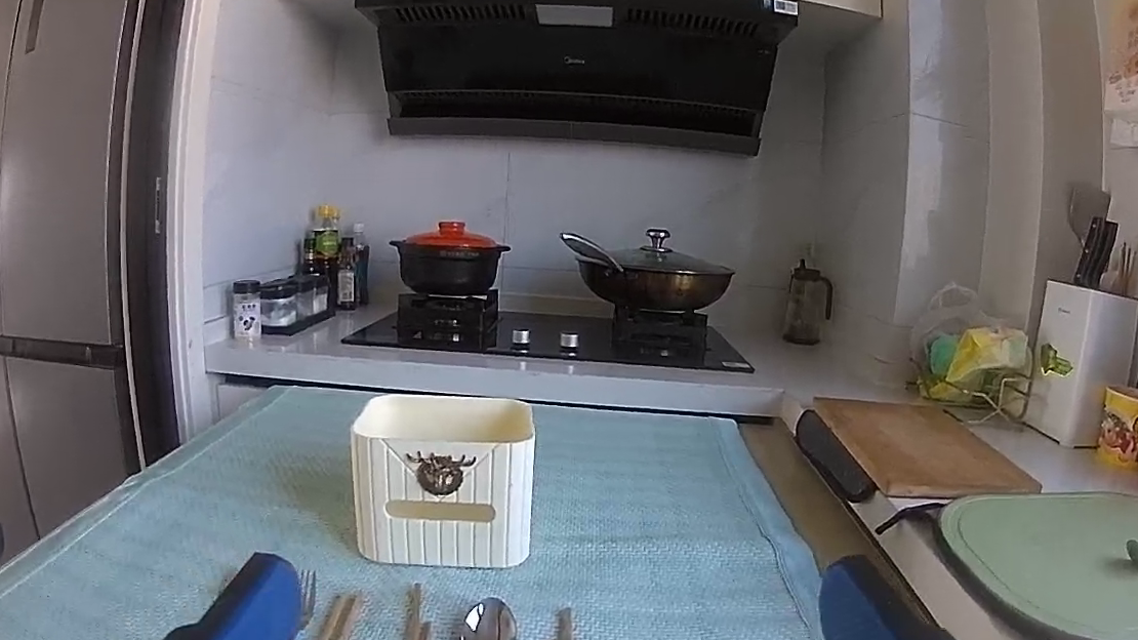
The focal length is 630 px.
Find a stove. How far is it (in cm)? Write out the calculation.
Pixel: (468, 324)
Edge pixels: (389, 315), (727, 342)
Size in pixels = √((727 - 389)² + (342 - 315)²) = 339 px
Real size ≈ 69.4 cm
Distance = focal length · real size / size in pixels = 630 · 69.4 / 339 = 129.0 cm
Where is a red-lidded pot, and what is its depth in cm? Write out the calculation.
Pixel: (451, 260)
Edge pixels: (399, 258), (499, 258)
Size in pixels = 499 - 399 = 100 px
Real size ≈ 20.2 cm
Distance = focal length · real size / size in pixels = 630 · 20.2 / 100 = 127.3 cm
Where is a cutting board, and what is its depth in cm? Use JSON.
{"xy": [912, 449], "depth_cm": 65.7}
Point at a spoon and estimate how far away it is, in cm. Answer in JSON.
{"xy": [491, 626], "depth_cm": 43.4}
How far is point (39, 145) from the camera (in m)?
0.893
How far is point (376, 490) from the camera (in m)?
0.517
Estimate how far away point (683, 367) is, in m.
1.062
